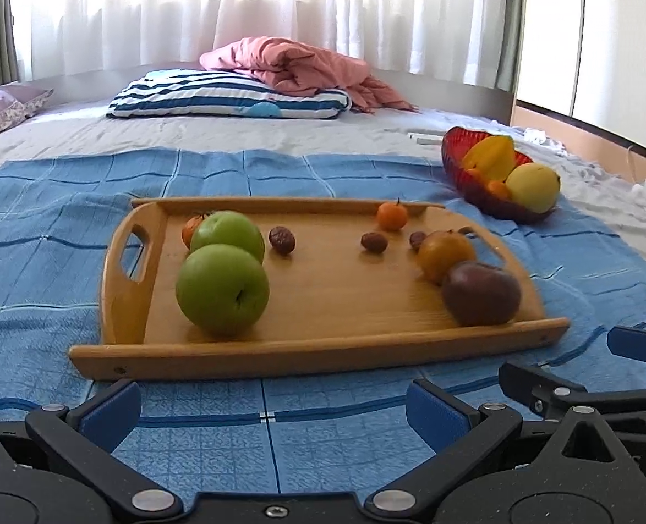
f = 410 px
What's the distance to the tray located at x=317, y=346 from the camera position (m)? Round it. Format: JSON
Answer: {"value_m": 0.24}
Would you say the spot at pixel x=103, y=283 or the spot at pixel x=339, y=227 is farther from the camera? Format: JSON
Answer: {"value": "spot at pixel x=339, y=227"}
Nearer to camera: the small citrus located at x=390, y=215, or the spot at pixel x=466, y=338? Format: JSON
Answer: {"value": "spot at pixel x=466, y=338"}
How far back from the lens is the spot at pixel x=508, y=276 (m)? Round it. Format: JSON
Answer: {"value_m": 0.29}
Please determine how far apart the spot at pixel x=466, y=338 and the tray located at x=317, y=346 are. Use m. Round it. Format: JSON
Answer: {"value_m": 0.11}
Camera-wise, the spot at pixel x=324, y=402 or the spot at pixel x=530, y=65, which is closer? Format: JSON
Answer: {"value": "spot at pixel x=324, y=402"}
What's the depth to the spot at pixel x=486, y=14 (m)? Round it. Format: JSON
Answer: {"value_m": 1.55}
